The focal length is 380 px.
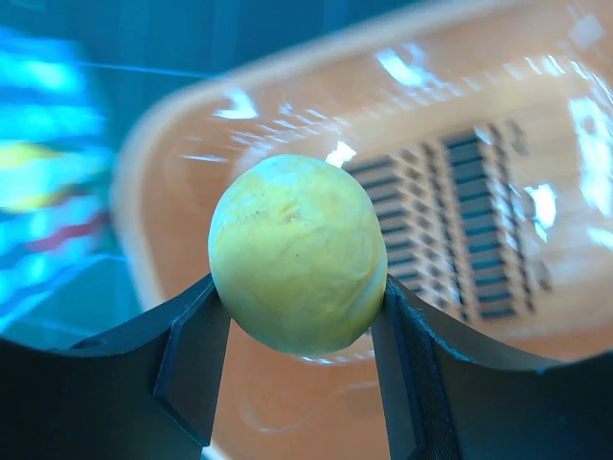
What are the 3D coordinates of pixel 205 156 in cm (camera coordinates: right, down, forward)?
(-8.6, -6.1, 31.5)

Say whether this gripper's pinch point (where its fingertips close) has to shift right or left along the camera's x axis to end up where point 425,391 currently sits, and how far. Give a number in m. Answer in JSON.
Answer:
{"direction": "right", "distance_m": 0.028}

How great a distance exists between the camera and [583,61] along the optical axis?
0.303 metres

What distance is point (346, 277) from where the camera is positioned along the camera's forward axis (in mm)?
105

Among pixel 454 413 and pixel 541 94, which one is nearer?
pixel 454 413

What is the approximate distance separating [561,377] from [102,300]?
0.508m

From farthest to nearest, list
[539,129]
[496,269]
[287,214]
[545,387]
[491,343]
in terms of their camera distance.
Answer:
[496,269] → [539,129] → [287,214] → [491,343] → [545,387]

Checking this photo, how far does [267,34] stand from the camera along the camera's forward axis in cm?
36.8

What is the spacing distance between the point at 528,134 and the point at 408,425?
12.23 inches

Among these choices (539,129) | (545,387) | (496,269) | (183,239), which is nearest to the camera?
(545,387)

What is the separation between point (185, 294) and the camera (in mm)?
109

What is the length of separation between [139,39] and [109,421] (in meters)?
0.433

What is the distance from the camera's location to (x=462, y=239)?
1.140 feet

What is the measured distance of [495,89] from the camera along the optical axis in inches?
12.50

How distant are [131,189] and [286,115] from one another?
16.4 cm

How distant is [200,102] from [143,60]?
0.695 ft

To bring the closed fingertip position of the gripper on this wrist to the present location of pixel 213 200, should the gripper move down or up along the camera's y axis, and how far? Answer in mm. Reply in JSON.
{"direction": "up", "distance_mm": 44}

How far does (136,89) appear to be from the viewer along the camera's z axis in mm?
404

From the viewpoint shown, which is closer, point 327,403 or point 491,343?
point 491,343

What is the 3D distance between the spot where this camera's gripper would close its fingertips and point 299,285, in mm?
47

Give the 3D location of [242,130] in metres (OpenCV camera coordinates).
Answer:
(-0.059, -0.090, 0.342)

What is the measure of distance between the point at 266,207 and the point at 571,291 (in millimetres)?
345

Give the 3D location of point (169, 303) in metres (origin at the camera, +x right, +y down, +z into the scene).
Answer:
(-0.038, 0.020, 0.101)

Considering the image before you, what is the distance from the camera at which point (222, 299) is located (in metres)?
0.115

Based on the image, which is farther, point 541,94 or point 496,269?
point 496,269

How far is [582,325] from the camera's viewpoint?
0.337 m

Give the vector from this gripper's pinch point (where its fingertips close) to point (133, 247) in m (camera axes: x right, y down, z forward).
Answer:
(-0.112, -0.006, 0.097)
